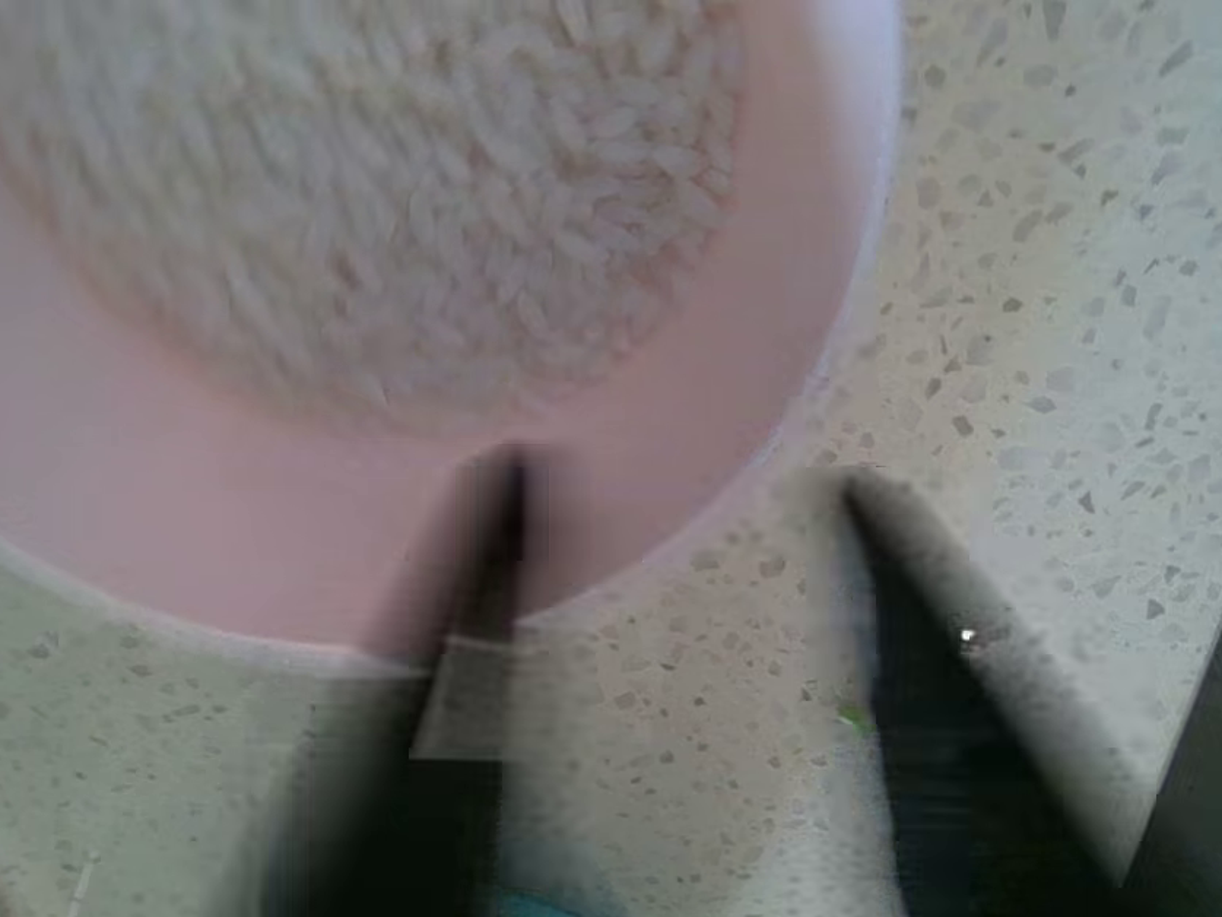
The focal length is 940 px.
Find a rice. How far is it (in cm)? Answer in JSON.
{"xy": [397, 187], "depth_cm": 13.9}
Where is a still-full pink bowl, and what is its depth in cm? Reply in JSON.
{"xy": [222, 516], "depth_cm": 15.1}
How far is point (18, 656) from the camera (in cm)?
18.6
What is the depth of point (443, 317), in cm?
15.0
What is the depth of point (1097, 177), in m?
0.144
